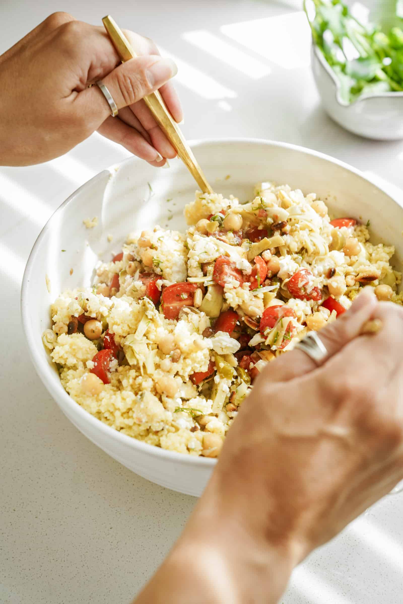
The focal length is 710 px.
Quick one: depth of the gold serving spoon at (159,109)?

495 mm

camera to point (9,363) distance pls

527 mm

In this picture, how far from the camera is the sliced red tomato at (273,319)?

456 mm

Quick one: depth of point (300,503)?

323 mm

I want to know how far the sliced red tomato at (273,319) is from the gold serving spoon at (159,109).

170 mm

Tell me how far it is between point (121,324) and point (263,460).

165 mm

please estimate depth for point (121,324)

460 mm

